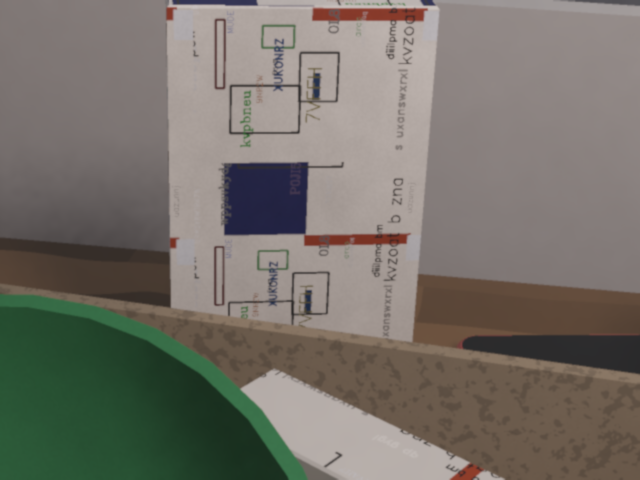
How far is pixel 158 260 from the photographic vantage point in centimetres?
59.8

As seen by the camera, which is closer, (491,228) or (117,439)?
(117,439)

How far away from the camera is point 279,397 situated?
35.2 centimetres

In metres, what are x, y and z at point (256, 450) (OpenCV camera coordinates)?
(-0.011, 0.038, 0.225)

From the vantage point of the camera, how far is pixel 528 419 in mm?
388

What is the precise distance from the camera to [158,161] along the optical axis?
0.710 m

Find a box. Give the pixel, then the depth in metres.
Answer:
(299,159), 0.407 metres

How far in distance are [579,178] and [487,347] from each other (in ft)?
0.642

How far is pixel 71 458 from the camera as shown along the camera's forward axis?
0.856 ft

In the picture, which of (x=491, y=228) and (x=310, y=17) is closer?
(x=310, y=17)

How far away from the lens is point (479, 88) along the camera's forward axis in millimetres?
670

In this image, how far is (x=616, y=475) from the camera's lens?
39.0 centimetres

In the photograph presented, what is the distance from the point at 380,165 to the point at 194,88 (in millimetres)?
66

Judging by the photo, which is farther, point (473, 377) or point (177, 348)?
point (473, 377)

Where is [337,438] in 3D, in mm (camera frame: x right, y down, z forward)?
(5, 53, 335)

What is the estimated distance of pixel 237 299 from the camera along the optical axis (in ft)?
1.402

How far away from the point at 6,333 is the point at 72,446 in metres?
0.027

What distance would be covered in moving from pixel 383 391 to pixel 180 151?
0.100 m
